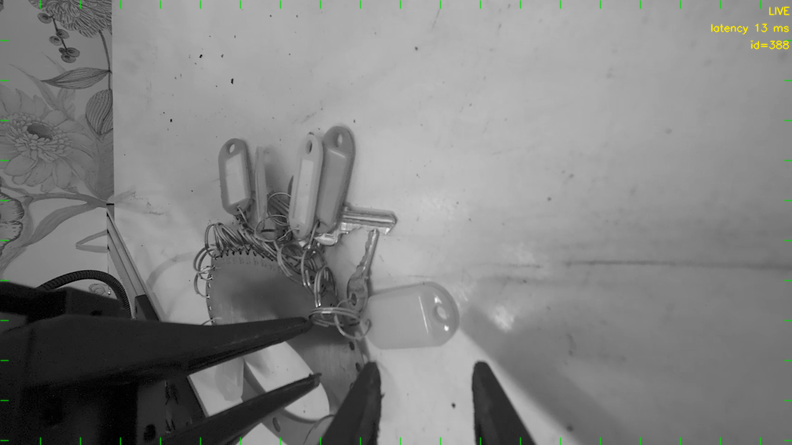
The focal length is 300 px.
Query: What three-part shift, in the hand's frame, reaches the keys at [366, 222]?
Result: left 2.4 cm, up 2.2 cm and forward 5.6 cm
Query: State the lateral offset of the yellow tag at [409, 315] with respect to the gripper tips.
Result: left 0.4 cm
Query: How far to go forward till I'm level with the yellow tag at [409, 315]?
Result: approx. 2.8 cm
